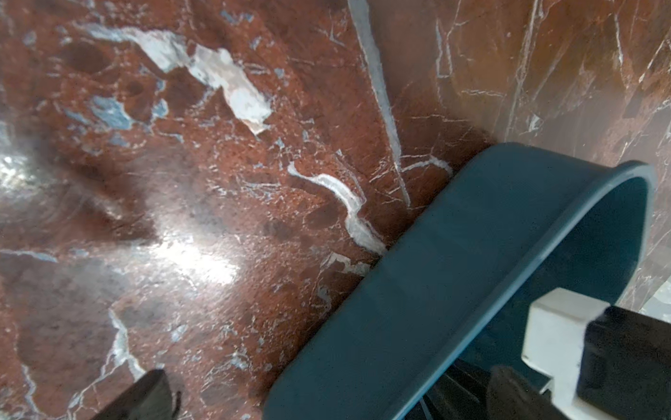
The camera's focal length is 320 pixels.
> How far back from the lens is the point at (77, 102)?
3 inches.
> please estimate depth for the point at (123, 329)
The camera is 5 inches from the point at (123, 329).
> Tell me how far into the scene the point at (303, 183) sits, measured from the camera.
The depth is 5 inches.
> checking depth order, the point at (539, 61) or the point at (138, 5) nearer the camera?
Closer: the point at (138, 5)
